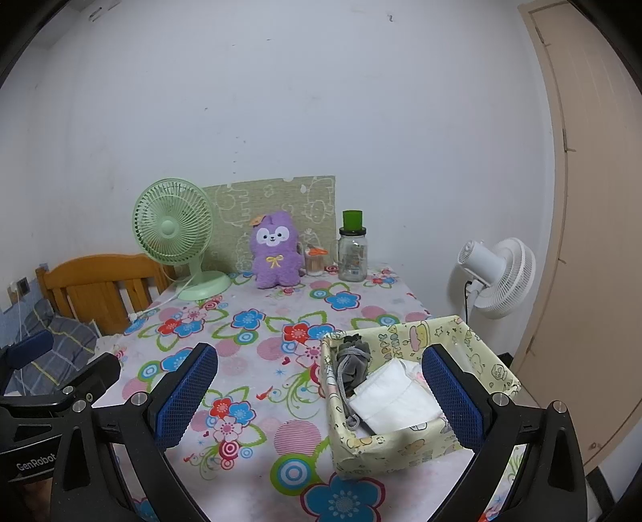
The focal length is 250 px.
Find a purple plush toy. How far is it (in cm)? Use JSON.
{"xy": [277, 262], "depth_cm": 64.1}
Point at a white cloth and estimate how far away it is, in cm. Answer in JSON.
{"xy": [391, 401], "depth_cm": 21.6}
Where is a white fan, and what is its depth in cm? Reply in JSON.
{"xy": [502, 272], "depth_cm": 63.6}
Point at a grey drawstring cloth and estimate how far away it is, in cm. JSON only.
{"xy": [353, 354], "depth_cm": 25.0}
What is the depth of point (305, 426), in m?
0.27
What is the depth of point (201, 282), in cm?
65.3
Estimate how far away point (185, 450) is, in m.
0.22
